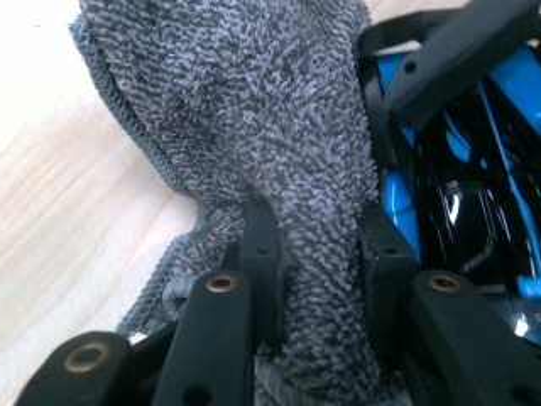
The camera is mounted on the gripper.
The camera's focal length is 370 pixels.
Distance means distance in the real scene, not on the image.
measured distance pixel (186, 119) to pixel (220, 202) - 2.4 centimeters.
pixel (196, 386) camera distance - 4.8 centimeters.
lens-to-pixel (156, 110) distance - 8.8 centimeters.
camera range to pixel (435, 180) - 10.1 centimeters.
